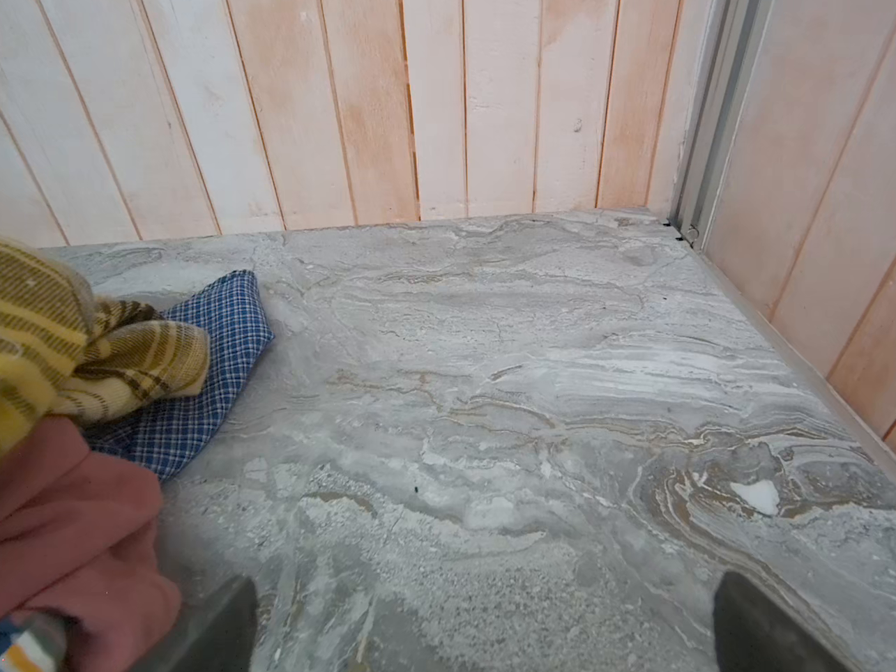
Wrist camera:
<question>If you had to point to where the red cloth at (48, 537) isn't, would you point right or left of centre?
Options: right | left</question>
<answer>right</answer>
<question>To shove the red cloth at (48, 537) toward the middle of the image, which side of it do you press on, right or left?
Options: left | right</question>
<answer>left</answer>
